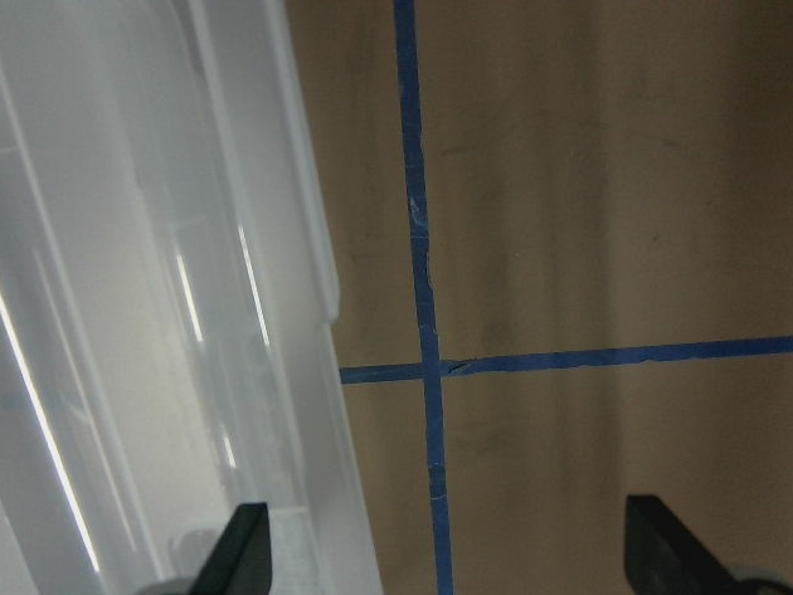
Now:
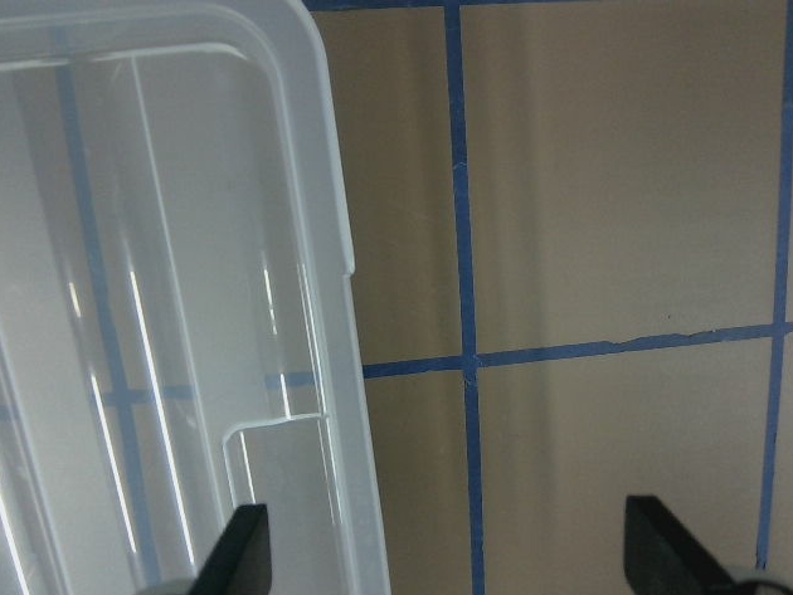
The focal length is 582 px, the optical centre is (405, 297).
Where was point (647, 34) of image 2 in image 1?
out of view
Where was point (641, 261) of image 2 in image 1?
out of view
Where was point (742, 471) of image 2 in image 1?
out of view
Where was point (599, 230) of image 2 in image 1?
out of view
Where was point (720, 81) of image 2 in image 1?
out of view
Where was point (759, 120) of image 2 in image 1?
out of view
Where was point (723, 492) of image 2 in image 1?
out of view
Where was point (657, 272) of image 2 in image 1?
out of view
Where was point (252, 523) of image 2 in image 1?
on the gripper
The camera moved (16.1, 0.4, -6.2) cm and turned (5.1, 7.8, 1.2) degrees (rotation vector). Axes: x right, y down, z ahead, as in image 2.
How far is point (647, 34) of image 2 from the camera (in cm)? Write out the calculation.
In image 1: out of view, so can't triangulate
Estimated depth ≈ 38.2 cm
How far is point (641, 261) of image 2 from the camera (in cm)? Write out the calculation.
In image 1: out of view, so can't triangulate
Estimated depth ≈ 41.3 cm
